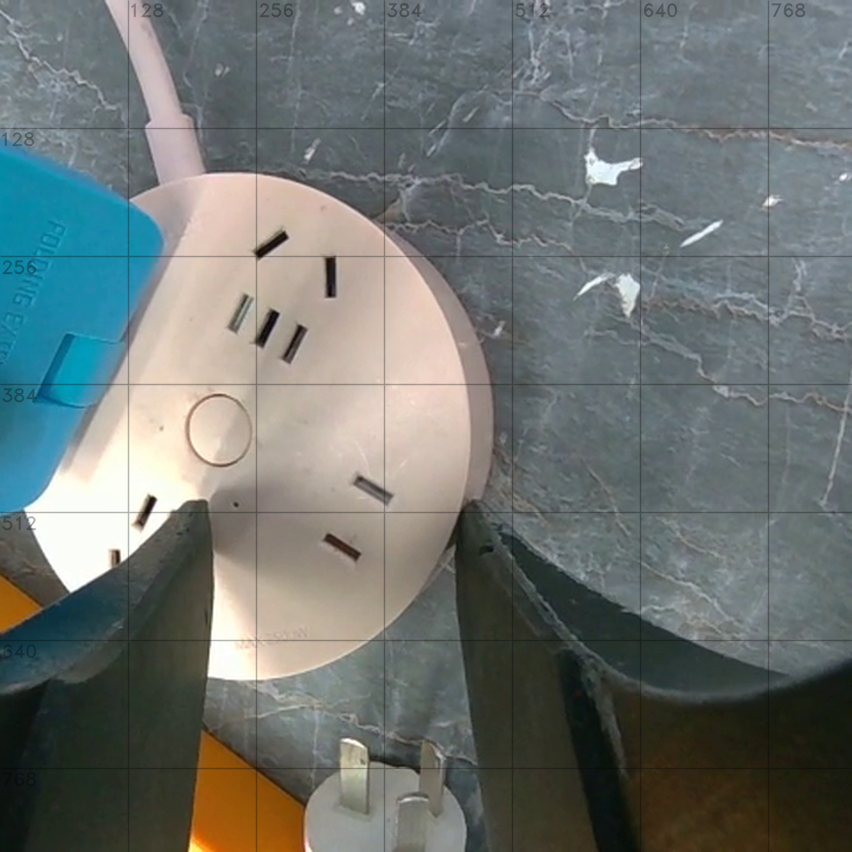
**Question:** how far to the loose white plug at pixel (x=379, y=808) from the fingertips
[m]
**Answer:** 0.068 meters

